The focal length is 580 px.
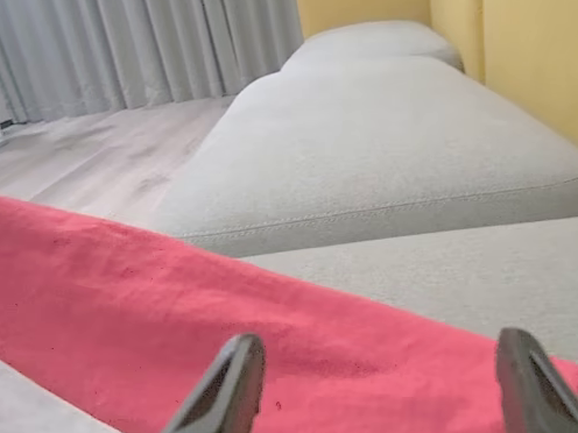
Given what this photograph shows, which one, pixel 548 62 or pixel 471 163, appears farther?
pixel 548 62

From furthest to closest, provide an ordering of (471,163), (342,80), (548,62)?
1. (342,80)
2. (548,62)
3. (471,163)

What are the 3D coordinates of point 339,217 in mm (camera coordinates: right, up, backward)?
(56, -1, -639)

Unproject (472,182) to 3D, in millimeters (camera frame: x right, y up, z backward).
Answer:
(205, 40, -636)

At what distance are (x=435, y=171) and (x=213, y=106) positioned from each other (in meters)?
2.90

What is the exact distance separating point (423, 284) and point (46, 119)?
13.180 feet

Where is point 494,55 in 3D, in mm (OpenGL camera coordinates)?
(496, 390, -1402)

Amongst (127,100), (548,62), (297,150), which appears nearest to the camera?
(297,150)

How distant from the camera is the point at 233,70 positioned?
12.335 feet

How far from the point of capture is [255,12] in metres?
3.64

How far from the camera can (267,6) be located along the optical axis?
3.62 metres

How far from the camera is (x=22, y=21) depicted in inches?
150.05

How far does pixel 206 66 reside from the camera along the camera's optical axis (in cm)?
376.9

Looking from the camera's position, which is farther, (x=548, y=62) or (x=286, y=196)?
(x=548, y=62)

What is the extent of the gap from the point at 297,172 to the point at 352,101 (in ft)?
1.14

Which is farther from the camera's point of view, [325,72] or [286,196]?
[325,72]

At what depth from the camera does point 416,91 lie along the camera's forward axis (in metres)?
1.05

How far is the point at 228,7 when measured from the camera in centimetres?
364.8

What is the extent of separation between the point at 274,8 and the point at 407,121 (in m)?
2.99

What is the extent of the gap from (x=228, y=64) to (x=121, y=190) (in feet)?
5.92

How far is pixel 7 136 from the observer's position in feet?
12.05

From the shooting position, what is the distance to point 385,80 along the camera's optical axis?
3.873ft

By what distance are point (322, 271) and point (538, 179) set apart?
13.90 inches
